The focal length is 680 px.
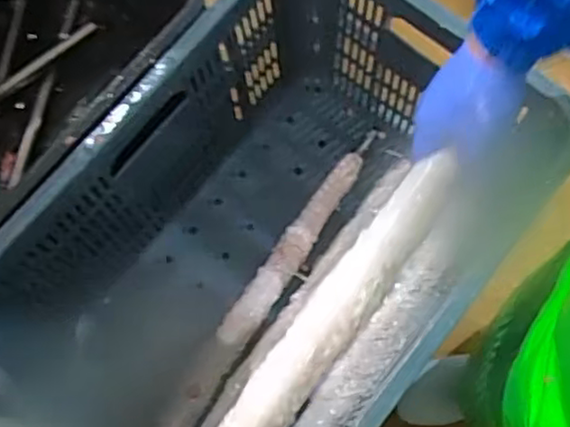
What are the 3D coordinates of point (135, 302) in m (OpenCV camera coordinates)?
(-0.178, 0.108, 0.816)

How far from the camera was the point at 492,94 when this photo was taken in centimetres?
53.0

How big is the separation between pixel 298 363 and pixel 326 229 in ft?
1.044

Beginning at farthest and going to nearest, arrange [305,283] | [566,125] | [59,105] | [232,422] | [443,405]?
[443,405] → [59,105] → [305,283] → [566,125] → [232,422]

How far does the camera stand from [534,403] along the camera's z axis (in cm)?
52.3

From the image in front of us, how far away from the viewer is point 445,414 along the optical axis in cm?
122.6

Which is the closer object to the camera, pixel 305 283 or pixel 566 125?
pixel 566 125

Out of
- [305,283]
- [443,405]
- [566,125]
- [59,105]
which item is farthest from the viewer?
[443,405]

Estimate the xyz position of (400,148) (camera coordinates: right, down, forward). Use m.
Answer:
(0.152, -0.083, 0.887)

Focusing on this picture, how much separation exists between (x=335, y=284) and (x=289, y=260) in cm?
25.5

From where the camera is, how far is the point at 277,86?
89.9 cm

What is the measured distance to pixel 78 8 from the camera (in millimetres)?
965

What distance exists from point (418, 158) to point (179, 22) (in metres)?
0.262

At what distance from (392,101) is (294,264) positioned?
233 mm

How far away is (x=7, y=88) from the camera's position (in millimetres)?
879

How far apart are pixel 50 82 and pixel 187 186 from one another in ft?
0.748

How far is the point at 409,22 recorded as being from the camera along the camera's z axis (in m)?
0.677

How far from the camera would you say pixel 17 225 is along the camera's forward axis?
61.6 cm

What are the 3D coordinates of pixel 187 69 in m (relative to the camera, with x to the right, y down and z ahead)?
(-0.092, -0.135, 0.667)

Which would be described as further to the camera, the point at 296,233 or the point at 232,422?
the point at 296,233

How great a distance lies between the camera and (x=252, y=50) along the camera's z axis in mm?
786

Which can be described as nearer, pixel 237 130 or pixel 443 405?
pixel 237 130

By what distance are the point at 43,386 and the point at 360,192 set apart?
0.443 m
